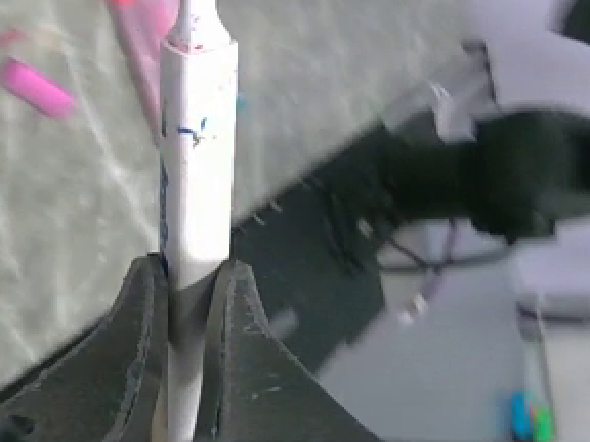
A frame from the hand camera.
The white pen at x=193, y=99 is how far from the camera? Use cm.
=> I'd say 12.3 centimetres.
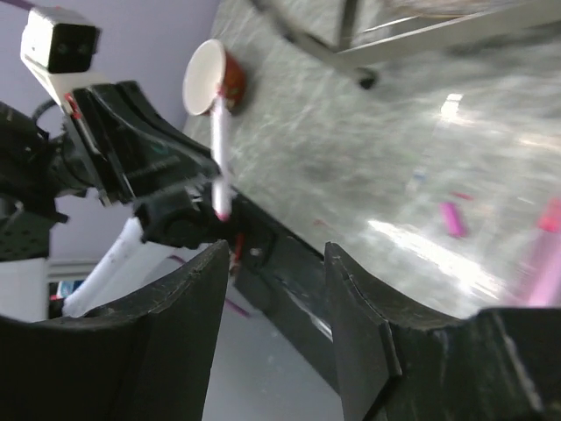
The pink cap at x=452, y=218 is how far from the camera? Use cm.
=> I'd say 30.7 centimetres.
